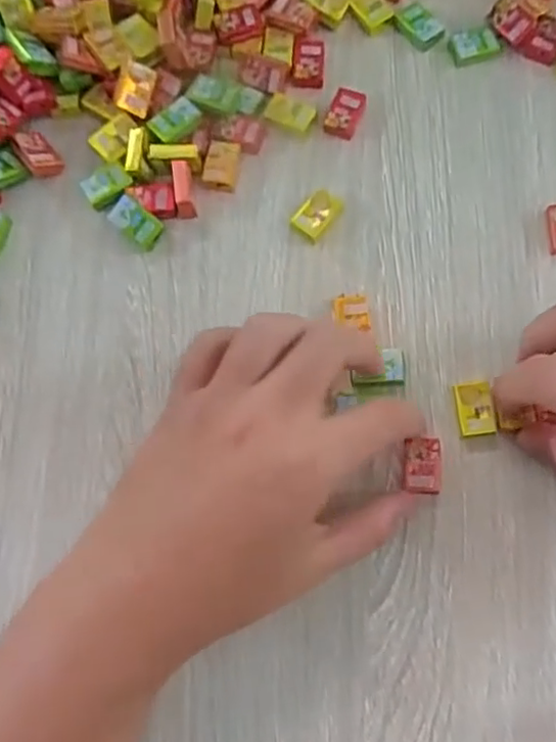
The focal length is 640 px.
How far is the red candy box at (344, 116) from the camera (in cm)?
35.3
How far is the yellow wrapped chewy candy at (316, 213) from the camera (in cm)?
33.7
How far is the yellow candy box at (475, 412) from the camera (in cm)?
30.5
